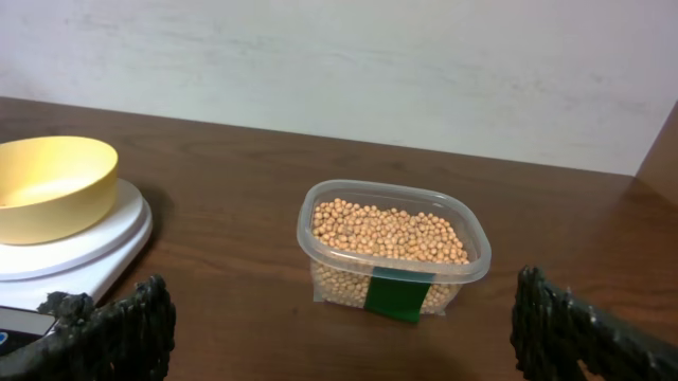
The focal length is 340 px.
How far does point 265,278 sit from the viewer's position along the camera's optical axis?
1.045ft

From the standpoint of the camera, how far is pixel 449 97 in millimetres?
585

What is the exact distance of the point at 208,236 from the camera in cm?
36.1

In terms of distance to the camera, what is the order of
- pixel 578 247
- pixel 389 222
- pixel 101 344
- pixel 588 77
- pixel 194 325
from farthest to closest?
pixel 588 77
pixel 578 247
pixel 389 222
pixel 194 325
pixel 101 344

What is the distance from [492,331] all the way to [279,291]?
0.621ft

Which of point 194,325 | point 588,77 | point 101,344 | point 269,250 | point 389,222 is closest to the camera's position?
point 101,344

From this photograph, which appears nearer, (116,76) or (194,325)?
(194,325)

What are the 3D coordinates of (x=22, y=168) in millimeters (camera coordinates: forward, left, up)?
(312, 287, 19)

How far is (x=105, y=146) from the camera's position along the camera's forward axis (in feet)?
1.047

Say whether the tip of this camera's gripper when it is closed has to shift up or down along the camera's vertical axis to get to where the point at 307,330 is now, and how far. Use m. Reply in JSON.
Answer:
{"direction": "down", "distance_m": 0.080}

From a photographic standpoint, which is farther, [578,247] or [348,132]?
[348,132]

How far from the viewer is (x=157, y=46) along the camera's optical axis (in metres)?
0.545

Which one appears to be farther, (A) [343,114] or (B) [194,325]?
(A) [343,114]

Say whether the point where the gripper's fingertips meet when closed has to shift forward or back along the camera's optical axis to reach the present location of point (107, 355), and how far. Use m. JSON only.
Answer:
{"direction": "back", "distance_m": 0.023}

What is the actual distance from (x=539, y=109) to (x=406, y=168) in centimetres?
26.8

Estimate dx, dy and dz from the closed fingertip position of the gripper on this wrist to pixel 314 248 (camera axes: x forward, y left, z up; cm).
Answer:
(16.8, 1.6, -1.0)

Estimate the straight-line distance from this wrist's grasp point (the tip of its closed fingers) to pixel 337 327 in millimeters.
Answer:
203

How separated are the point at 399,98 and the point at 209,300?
44.2 cm

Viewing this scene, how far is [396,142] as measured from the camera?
0.626 metres

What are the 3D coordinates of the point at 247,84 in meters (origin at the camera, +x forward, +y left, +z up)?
(0.575, 0.148, 0.176)

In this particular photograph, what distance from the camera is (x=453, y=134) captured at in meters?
0.618

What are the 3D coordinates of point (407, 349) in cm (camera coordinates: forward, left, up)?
(27.1, -5.7, -12.8)

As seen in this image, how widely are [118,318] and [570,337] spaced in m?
0.097

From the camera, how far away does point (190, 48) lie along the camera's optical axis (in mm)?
547

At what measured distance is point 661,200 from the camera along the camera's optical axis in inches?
22.43

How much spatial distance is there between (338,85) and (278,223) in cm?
29.1

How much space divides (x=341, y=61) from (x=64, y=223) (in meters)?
0.435
